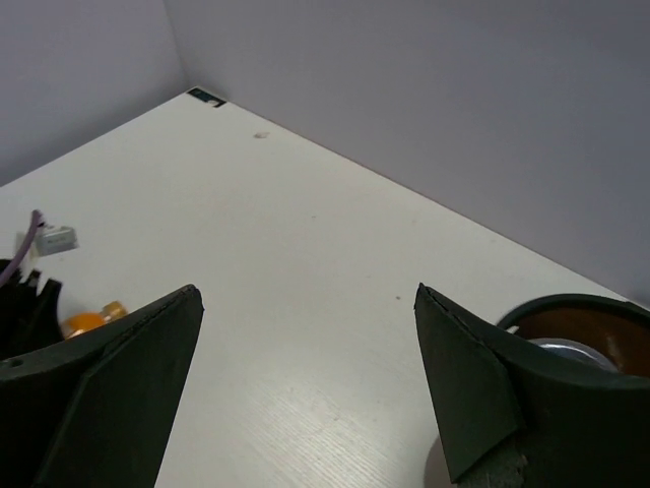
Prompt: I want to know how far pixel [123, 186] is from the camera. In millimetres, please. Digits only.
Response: 739

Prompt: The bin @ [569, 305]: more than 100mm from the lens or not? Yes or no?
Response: yes

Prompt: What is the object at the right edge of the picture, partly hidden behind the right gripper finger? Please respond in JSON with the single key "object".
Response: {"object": "round container with a dark rim and a brown interior"}

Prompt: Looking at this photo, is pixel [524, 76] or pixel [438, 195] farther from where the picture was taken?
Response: pixel [438, 195]

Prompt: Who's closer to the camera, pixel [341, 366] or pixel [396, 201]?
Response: pixel [341, 366]

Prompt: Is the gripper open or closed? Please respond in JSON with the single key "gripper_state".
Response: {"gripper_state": "open"}

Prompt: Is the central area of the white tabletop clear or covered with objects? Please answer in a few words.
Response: Clear of objects

